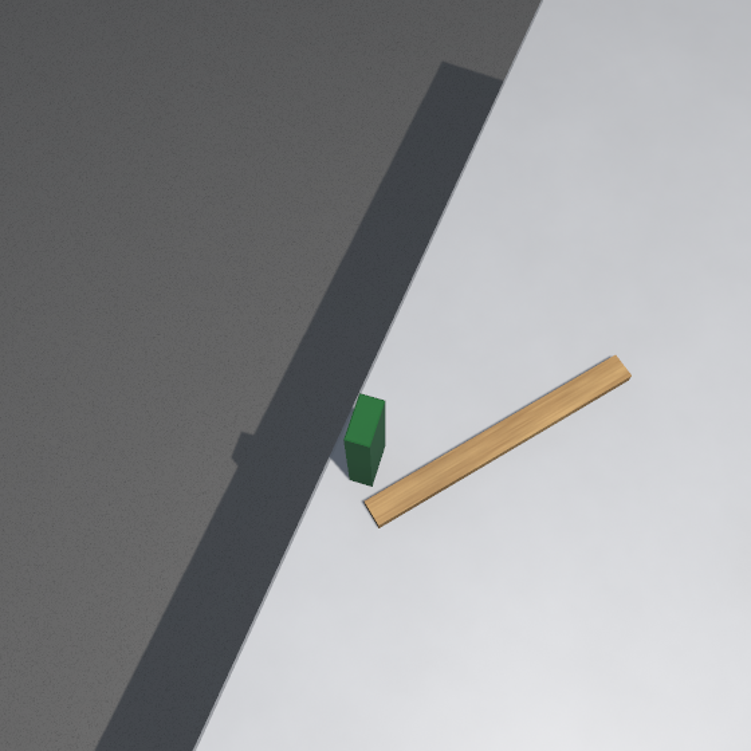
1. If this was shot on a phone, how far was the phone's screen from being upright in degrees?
67
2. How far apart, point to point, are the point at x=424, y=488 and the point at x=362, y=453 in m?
0.069
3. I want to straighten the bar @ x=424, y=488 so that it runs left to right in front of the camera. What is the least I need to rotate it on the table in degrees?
31
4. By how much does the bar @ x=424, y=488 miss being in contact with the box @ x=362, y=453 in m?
0.007
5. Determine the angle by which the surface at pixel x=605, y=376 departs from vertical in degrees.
90
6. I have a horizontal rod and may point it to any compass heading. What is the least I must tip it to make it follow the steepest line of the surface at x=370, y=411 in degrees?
0
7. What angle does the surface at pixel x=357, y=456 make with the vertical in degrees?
0
